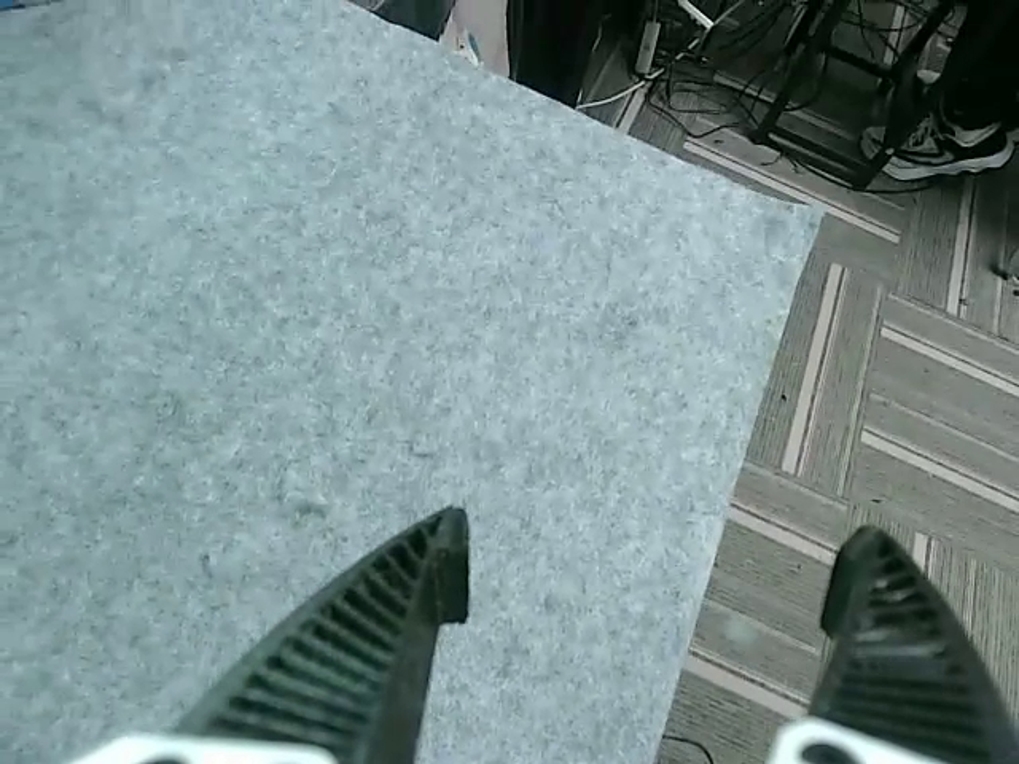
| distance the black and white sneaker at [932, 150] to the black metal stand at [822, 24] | 371 millimeters |
